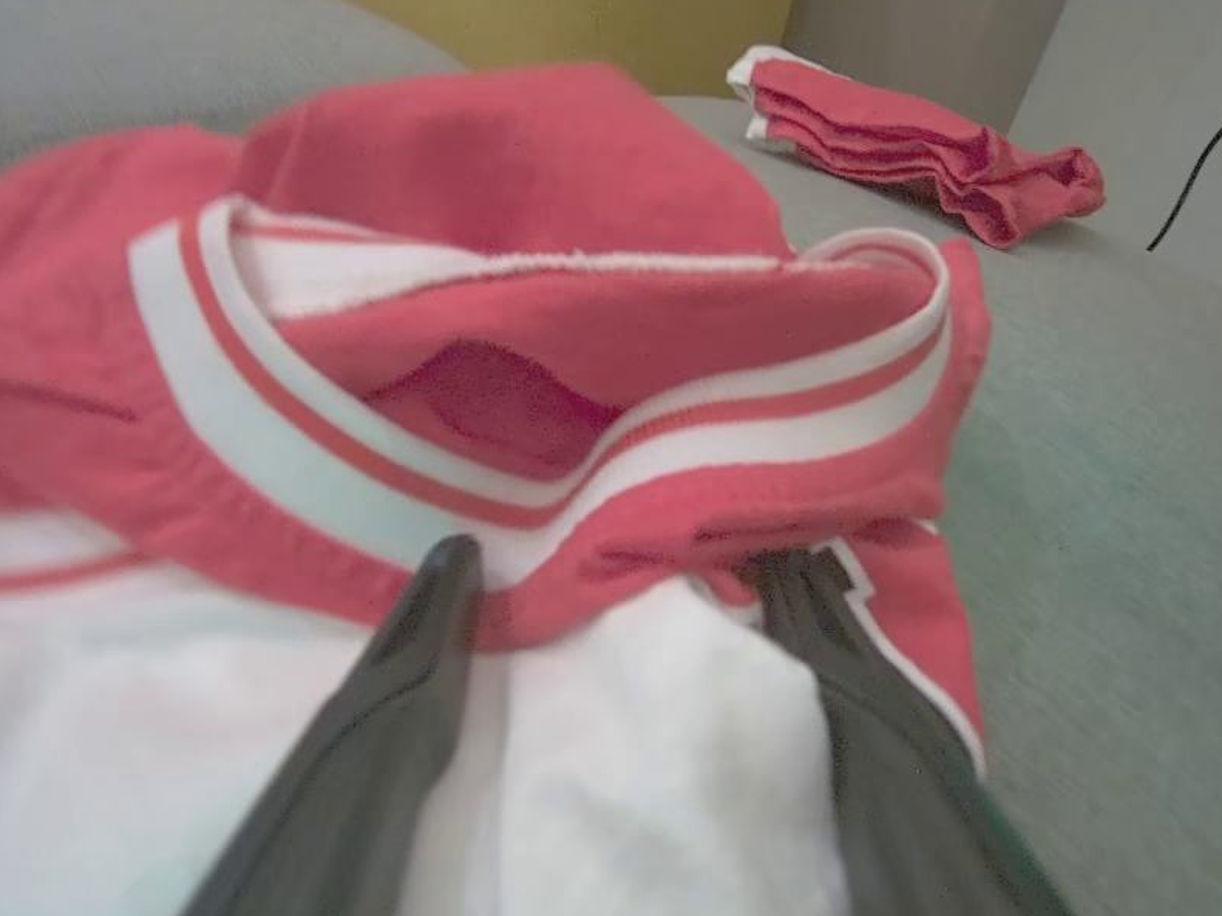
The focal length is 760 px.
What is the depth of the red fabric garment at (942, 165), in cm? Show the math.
Actual size ≈ 18.5 cm
Edges: (746, 101), (1087, 213)
Apparent size = √((1087 − 746)² + (213 − 101)²) = 359 px
Distance = focal length × actual size / apparent size = 760 × 18.5 / 359 = 39.2 cm
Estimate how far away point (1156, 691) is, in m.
0.179
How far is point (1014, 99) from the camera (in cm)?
82.2
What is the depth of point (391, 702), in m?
0.077
